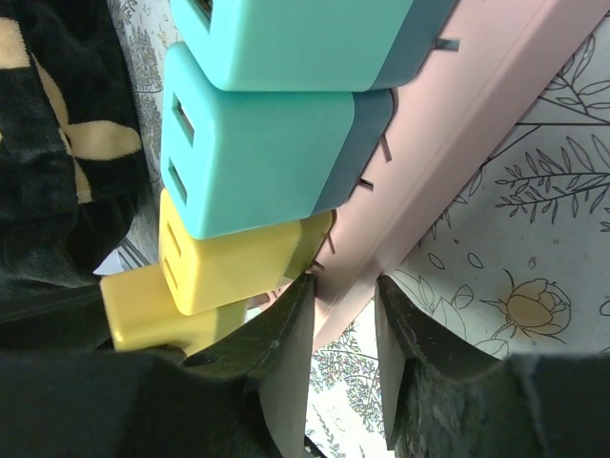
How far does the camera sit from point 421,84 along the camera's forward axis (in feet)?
0.289

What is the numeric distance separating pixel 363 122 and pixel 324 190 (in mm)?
21

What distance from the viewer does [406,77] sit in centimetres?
8.6

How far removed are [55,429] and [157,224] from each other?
17.00 inches

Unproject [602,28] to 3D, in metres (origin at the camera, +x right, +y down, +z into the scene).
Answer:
(0.062, -0.042, 0.080)

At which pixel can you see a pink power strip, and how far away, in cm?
(445, 124), 8.7 cm

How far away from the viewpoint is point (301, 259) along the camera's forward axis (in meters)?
0.136

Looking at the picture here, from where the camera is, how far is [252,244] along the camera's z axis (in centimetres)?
11.4

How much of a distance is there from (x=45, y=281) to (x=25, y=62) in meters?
0.162

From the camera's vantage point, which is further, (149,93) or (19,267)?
(149,93)

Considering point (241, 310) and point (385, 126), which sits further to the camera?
point (241, 310)

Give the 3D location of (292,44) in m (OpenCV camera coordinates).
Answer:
(-0.002, -0.030, 0.068)

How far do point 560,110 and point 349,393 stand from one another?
16.4 cm

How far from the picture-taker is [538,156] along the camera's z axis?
0.098m

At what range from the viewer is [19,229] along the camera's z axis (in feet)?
1.103

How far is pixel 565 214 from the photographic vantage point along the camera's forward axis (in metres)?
0.096

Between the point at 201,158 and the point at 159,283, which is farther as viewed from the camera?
the point at 159,283

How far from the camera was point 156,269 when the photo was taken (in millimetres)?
147
